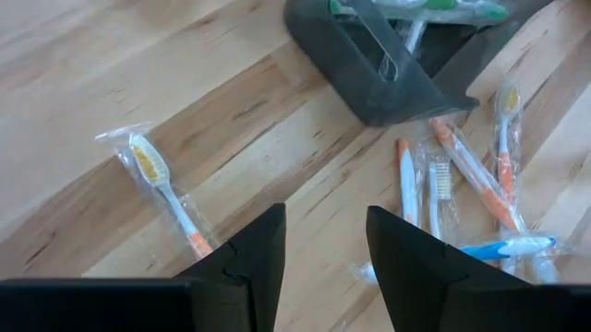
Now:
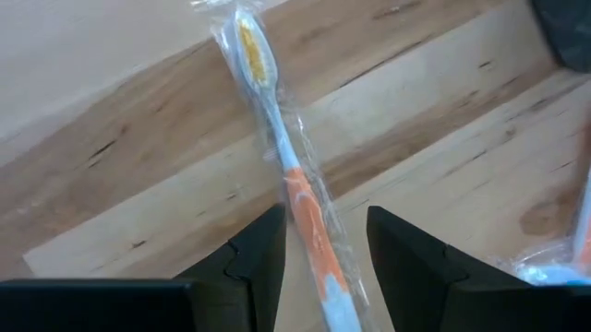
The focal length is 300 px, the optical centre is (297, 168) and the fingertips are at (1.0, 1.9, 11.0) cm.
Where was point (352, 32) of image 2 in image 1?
[220, 130]
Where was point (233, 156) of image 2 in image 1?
[146, 235]
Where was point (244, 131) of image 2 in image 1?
[151, 215]
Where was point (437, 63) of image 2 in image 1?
[284, 139]
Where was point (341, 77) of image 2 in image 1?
[218, 162]
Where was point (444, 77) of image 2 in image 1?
[291, 147]
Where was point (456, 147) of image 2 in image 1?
[310, 192]
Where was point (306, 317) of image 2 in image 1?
out of view
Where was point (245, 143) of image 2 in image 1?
[154, 224]
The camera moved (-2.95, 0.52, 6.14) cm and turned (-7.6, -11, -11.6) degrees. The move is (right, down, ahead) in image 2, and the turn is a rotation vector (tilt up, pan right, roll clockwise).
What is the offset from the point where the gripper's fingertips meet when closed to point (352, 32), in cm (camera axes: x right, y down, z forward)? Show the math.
Match in image 1: (220, 130)
Lens distortion: small
Corrected for the turn = (220, 130) rotated by (7.6, 11, 11.6) degrees = (291, 81)
Disparity in x = 291 - 352 = -61 px
Pixels from centre = 291 - 297 = -6 px
Depth = (focal length * move right - pixels from centre * move ahead) / disparity = (300 * (-2.95) - (-6) * 6.14) / (-61) = (-885 - (-36.84)) / (-61) = -848.16 / (-61) = 13.9 cm
Right of the camera = (x - centre x) * depth / focal length = (352 - 297) * 13.9 / 300 = 2.5 cm
Down from the camera = (y - centre y) * depth / focal length = (32 - 168) * 13.9 / 300 = -6.3 cm
Offset = (right, down, depth) - fingertips = (2.5, -6.3, 13.9) - (1.0, 1.9, 11.0) = (1.5, -8.2, 2.9) cm
Would closing now pinch that exact spot? no
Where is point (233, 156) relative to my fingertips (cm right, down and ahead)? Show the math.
Match in image 1: (146, 235)
Lens distortion: small
Corrected for the turn = (146, 235) rotated by (7.6, 11, 11.6) degrees = (208, 168)
Disparity in x = 208 - 233 = -25 px
Pixels from centre = 208 - 297 = -89 px
Depth = (focal length * move right - pixels from centre * move ahead) / disparity = (300 * (-2.95) - (-89) * 6.14) / (-25) = (-885 - (-546.46)) / (-25) = -338.54 / (-25) = 13.5 cm
Right of the camera = (x - centre x) * depth / focal length = (233 - 297) * 13.5 / 300 = -2.9 cm
Down from the camera = (y - centre y) * depth / focal length = (156 - 168) * 13.5 / 300 = -0.5 cm
Offset = (right, down, depth) - fingertips = (-2.9, -0.5, 13.5) - (1.0, 1.9, 11.0) = (-3.9, -2.4, 2.5) cm
Would closing now pinch that exact spot? no
